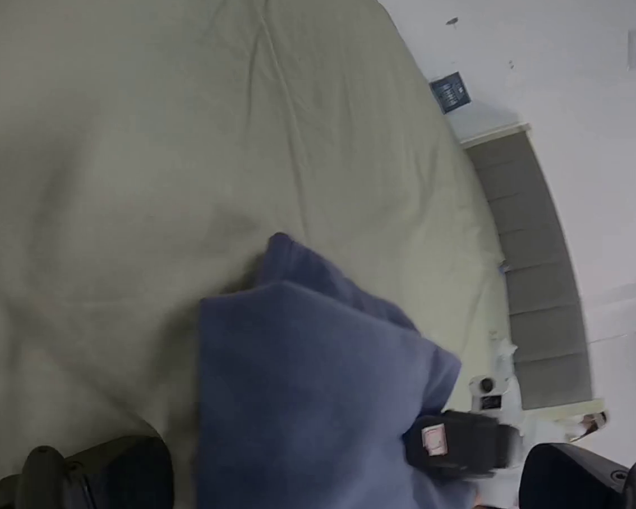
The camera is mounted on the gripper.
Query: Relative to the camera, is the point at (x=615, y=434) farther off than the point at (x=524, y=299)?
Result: Yes
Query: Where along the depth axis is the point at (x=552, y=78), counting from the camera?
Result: 94.9 cm
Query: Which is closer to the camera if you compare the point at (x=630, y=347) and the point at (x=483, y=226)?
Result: The point at (x=483, y=226)
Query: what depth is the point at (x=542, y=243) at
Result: 95.0 cm
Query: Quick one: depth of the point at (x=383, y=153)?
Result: 30.1 cm
